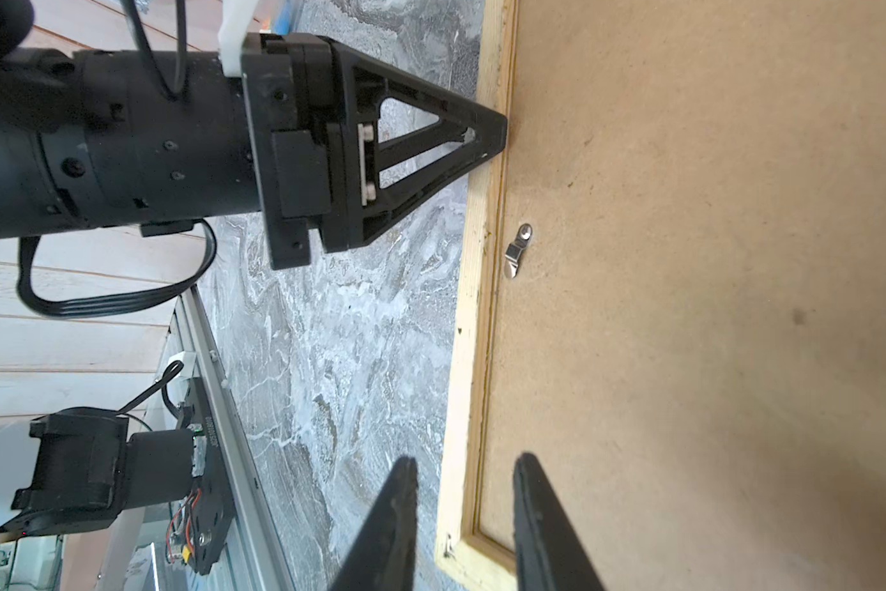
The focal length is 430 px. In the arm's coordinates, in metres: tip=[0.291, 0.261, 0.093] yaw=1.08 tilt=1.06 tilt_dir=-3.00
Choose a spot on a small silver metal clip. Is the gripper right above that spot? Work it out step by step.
Small silver metal clip: at (516, 248)
Spot straight below the gripper: (617, 445)
Gap right in the picture ≈ -0.037 m
Gap up in the picture ≈ 0.072 m
Picture right, in the arm's axes = (cos(yaw), sin(yaw)) = (cos(1.08), sin(1.08)) = (0.471, 0.882)
Picture up, in the arm's axes = (-sin(yaw), cos(yaw)) = (-0.882, 0.471)
Move = gap right * picture right + gap up * picture up = -0.037 * (0.471, 0.882) + 0.072 * (-0.882, 0.471) = (-0.081, 0.001) m
Goal = tip + move = (0.291, 0.261) + (-0.081, 0.001) = (0.210, 0.262) m
Length of the move = sqrt((-0.081)^2 + 0.001^2) = 0.081 m
Lined up (within 0.02 m)? 0.081 >= 0.02, so no
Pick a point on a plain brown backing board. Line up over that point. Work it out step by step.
Plain brown backing board: at (797, 378)
Spot straight below the gripper: (617, 445)
Gap right in the picture ≈ 0.054 m
Gap up in the picture ≈ 0.020 m
Picture right, in the arm's axes = (cos(yaw), sin(yaw)) = (cos(1.08), sin(1.08)) = (0.471, 0.882)
Picture up, in the arm's axes = (-sin(yaw), cos(yaw)) = (-0.882, 0.471)
Move = gap right * picture right + gap up * picture up = 0.054 * (0.471, 0.882) + 0.020 * (-0.882, 0.471) = (0.008, 0.057) m
Goal = tip + move = (0.291, 0.261) + (0.008, 0.057) = (0.299, 0.318) m
Length of the move = sqrt(0.008^2 + 0.057^2) = 0.058 m
Lined up before moving (within 0.02 m)? 0.058 >= 0.02, so no
